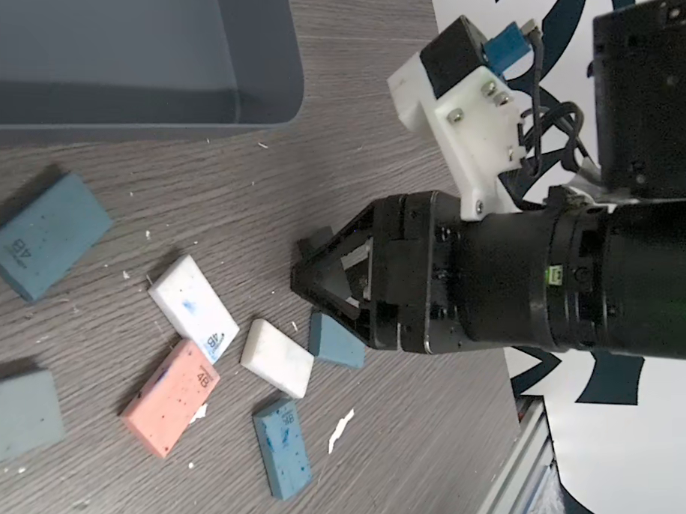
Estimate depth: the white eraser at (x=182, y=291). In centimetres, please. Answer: ~23.0 cm
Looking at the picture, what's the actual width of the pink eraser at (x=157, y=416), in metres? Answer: ~0.026 m
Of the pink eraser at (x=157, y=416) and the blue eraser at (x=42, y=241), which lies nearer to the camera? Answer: the blue eraser
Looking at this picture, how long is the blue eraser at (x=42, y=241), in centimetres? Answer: ~4.6 cm
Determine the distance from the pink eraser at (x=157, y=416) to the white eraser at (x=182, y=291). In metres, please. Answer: ~0.054 m
